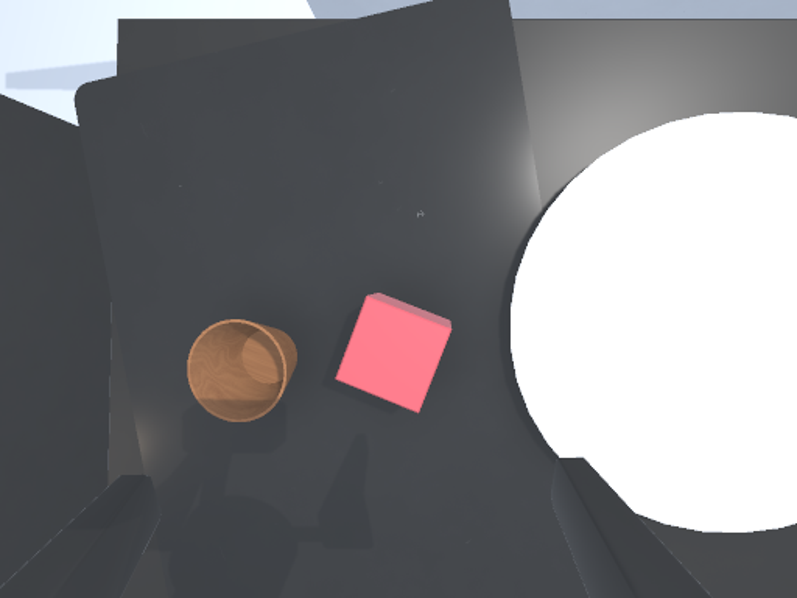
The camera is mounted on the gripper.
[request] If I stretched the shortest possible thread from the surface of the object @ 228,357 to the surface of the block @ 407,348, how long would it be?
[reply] 3.0cm
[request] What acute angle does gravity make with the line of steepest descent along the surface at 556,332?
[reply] 83 deg
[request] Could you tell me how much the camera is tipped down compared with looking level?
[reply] 84 deg
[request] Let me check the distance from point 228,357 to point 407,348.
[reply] 13.5cm
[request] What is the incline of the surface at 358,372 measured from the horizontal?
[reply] 0 deg
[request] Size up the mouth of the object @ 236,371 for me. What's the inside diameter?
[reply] 6.1cm
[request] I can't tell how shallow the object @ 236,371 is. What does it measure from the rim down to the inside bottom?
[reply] 5.0cm
